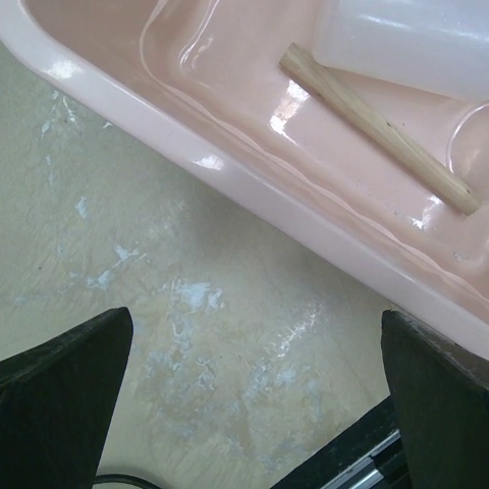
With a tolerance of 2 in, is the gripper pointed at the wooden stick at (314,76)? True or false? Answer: true
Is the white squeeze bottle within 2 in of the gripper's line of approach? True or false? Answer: false
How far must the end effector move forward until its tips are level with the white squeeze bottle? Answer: approximately 5.4 in
